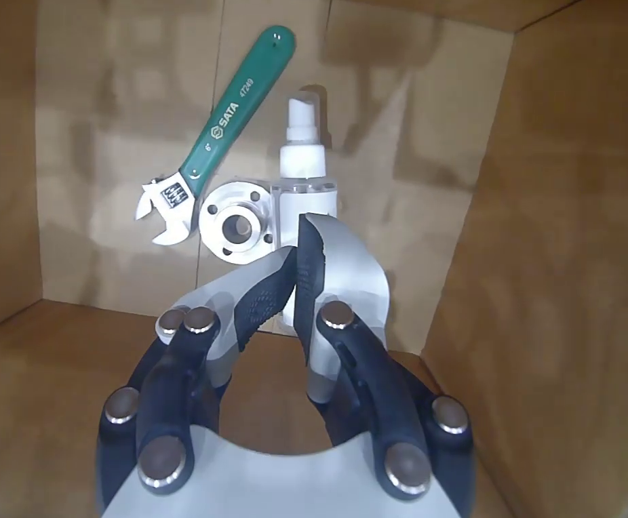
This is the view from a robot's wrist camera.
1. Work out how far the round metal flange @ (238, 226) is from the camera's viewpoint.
21.7 cm
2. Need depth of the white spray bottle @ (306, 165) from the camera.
17.8 cm
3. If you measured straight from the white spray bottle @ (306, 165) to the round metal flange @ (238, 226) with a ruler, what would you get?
6.8 cm
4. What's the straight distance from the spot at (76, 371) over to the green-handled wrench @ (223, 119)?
16.7 cm
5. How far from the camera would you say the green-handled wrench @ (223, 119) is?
19.3 cm
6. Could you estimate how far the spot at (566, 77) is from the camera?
15.3 cm
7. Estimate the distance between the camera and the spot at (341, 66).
19.5 cm
